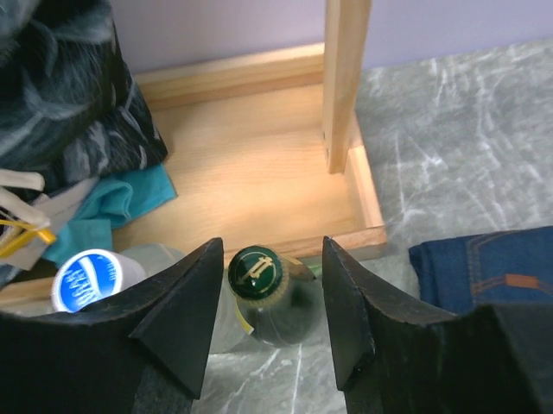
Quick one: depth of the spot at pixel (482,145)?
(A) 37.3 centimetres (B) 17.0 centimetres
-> (A) 37.3 centimetres
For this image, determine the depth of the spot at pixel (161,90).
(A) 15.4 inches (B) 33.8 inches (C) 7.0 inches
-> (A) 15.4 inches
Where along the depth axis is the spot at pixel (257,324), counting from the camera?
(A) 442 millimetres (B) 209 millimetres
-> (B) 209 millimetres
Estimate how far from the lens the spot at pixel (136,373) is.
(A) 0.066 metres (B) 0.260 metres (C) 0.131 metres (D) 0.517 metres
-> (A) 0.066 metres
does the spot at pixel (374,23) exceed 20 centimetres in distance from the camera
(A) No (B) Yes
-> (B) Yes
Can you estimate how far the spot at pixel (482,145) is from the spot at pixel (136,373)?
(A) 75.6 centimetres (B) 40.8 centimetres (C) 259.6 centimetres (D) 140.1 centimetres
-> (B) 40.8 centimetres
